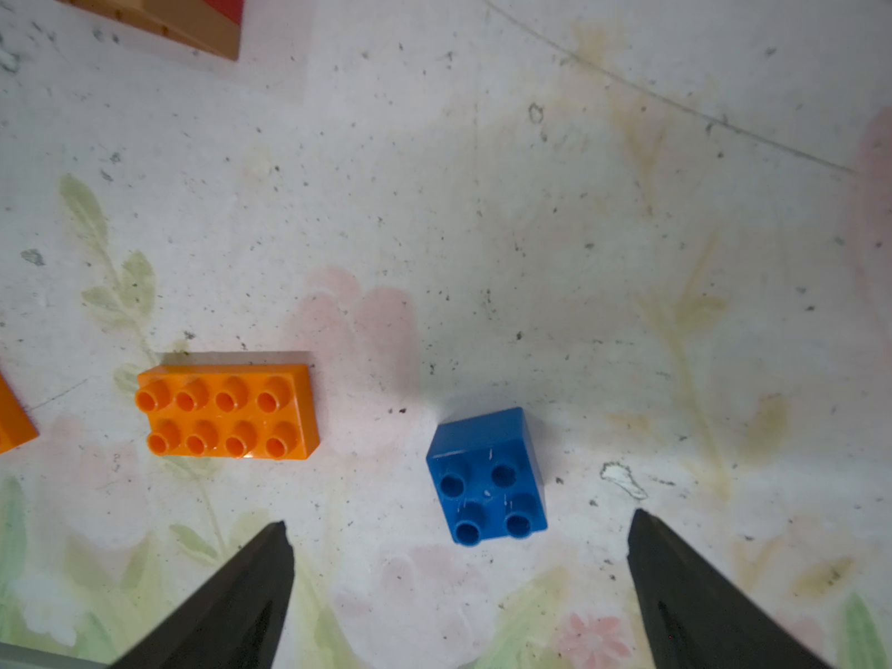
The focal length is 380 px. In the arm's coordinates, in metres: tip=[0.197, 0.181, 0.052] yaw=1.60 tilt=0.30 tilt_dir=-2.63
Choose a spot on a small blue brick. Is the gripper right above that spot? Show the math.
Small blue brick: at (480, 456)
Going straight down, the gripper lands at: (469, 492)
Error right in the picture: about 0.002 m
Error up in the picture: about 0.011 m
Picture right, in the arm's axes = (cos(yaw), sin(yaw)) = (cos(1.60), sin(1.60)) = (-0.029, 1.000)
Picture up, in the arm's axes = (-sin(yaw), cos(yaw)) = (-1.000, -0.029)
Move = error right * picture right + error up * picture up = 0.002 * (-0.029, 1.000) + 0.011 * (-1.000, -0.029) = (-0.011, 0.002) m
Target = tip + move = (0.197, 0.181) + (-0.011, 0.002) = (0.186, 0.183) m
Length of the move = sqrt((-0.011)^2 + 0.002^2) = 0.011 m
Lined up (within 0.02 m)? 0.011 < 0.02, so yes
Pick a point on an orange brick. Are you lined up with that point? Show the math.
Orange brick: at (219, 410)
Going straight down, the gripper lands at: (469, 492)
Error right in the picture: about -0.090 m
Error up in the picture: about 0.016 m
Picture right, in the arm's axes = (cos(yaw), sin(yaw)) = (cos(1.60), sin(1.60)) = (-0.029, 1.000)
Picture up, in the arm's axes = (-sin(yaw), cos(yaw)) = (-1.000, -0.029)
Move = error right * picture right + error up * picture up = -0.090 * (-0.029, 1.000) + 0.016 * (-1.000, -0.029) = (-0.013, -0.090) m
Target = tip + move = (0.197, 0.181) + (-0.013, -0.090) = (0.184, 0.091) m
Length of the move = sqrt((-0.013)^2 + (-0.090)^2) = 0.091 m
Lined up (within 0.02 m)? 0.091 >= 0.02, so no
